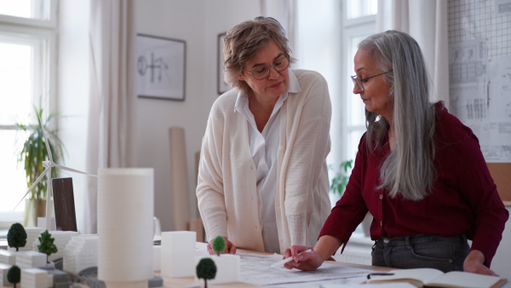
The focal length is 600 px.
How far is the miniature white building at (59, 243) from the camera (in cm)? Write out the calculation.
Edge pixels: (32, 249), (78, 233)
Real size ≈ 13.8 cm
Size in the image = √((78 - 32)² + (249 - 233)²) = 49 px
Distance = focal length · real size / size in the image = 600 · 13.8 / 49 = 169.0 cm
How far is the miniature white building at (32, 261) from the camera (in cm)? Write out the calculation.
Edge pixels: (15, 260), (46, 258)
Real size ≈ 8.2 cm
Size in the image = √((46 - 15)² + (260 - 258)²) = 31 px
Distance = focal length · real size / size in the image = 600 · 8.2 / 31 = 158.7 cm
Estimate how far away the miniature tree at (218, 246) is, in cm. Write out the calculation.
Edge pixels: (218, 235), (218, 255)
Real size ≈ 5.0 cm
Size in the image = 255 - 235 = 20 px
Distance = focal length · real size / size in the image = 600 · 5.0 / 20 = 150.0 cm
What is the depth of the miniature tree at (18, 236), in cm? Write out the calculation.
Edge pixels: (16, 222), (16, 251)
Real size ≈ 8.3 cm
Size in the image = 251 - 222 = 29 px
Distance = focal length · real size / size in the image = 600 · 8.3 / 29 = 171.7 cm
